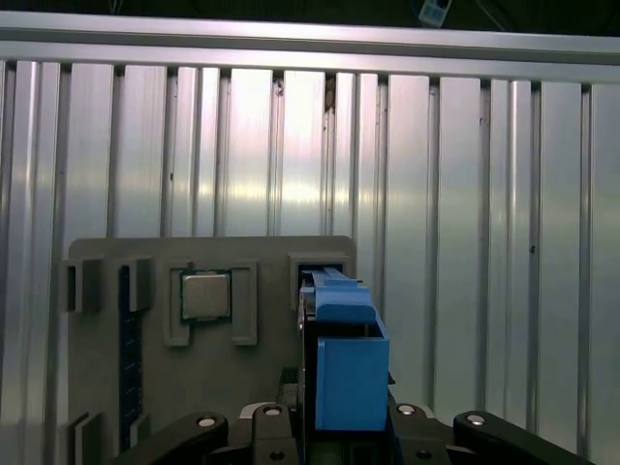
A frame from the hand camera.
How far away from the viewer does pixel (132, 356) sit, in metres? It's about 0.265 m away.
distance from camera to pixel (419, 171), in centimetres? I'd say 29.3 cm.
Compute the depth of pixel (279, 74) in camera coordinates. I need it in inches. Its depth is about 11.6 in.
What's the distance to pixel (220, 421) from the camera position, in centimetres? Maybe 10.6 cm.
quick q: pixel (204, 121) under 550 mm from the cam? Yep.
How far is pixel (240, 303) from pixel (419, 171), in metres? Roughly 0.166 m.
